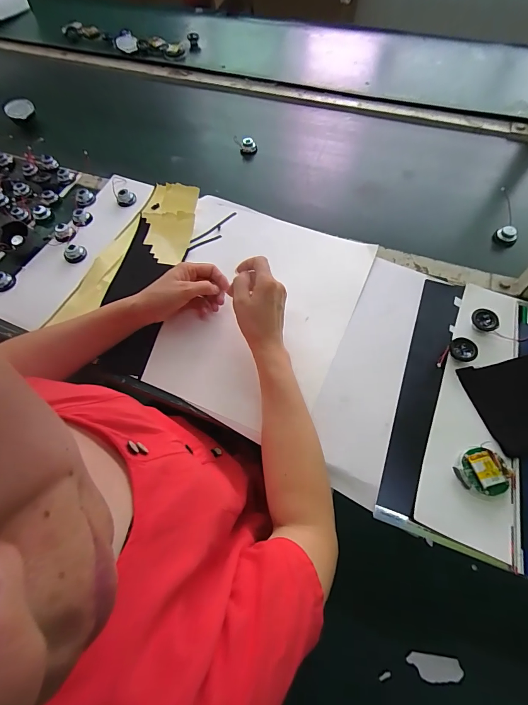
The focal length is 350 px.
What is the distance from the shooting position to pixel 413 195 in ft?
2.318

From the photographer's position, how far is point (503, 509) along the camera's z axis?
1.297ft

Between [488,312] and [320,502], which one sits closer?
[320,502]

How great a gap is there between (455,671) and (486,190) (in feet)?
3.756

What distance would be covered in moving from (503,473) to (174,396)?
0.417 m

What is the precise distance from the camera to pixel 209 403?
1.570 ft

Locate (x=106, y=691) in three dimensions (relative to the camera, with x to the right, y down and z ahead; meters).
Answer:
(-0.071, 0.152, 0.157)

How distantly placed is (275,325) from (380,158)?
1.722 feet

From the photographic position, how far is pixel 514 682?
3.014ft

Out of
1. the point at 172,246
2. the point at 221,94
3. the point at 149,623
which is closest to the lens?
the point at 149,623

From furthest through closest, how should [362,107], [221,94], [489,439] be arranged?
[221,94], [362,107], [489,439]

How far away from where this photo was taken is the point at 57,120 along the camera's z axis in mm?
930

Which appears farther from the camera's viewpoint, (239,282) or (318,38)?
(318,38)

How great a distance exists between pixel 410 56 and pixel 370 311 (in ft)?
2.855

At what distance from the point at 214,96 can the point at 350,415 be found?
930 mm

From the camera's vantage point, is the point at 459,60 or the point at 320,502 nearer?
the point at 320,502

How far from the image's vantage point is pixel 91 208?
703 mm

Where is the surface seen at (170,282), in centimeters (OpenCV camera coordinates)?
(-13.2, -9.8, 49.5)

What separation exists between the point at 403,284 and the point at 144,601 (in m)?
0.519

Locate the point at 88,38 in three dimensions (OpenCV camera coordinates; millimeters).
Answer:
(-576, -1029, 1149)

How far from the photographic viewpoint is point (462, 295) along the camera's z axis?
1.773ft

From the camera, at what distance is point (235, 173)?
2.464ft

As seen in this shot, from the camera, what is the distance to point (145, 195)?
2.321ft
